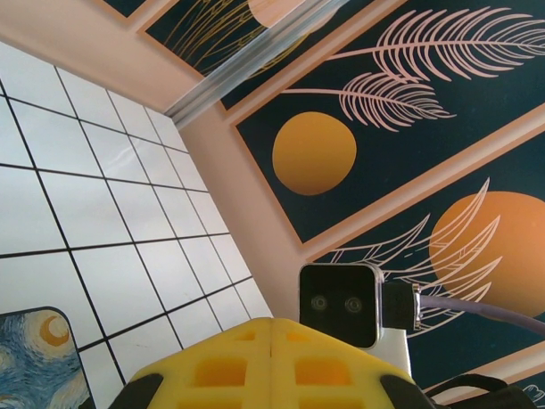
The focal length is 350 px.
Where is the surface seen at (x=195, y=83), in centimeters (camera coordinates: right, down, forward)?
(-17.4, -27.4, 79.5)

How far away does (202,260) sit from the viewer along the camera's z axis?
58.0cm

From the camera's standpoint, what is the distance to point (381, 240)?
0.70m

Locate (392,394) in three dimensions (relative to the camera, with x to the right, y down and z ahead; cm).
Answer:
(2.0, 3.2, 5.8)

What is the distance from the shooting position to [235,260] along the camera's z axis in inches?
27.17

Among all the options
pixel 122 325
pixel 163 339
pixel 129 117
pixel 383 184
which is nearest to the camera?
pixel 122 325

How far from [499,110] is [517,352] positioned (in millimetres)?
433

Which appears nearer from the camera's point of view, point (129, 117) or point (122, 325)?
point (122, 325)

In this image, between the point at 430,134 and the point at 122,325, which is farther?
the point at 430,134

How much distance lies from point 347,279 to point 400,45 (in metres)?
0.66

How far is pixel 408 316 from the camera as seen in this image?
0.573 ft

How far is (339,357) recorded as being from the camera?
7.1cm

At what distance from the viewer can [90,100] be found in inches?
21.57

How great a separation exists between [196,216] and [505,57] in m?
0.63

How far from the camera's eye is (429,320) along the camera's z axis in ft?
2.18

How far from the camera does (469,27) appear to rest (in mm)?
661

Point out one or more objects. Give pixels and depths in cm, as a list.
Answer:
- starry box (22, 365): 19.7 cm

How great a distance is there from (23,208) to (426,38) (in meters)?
0.72
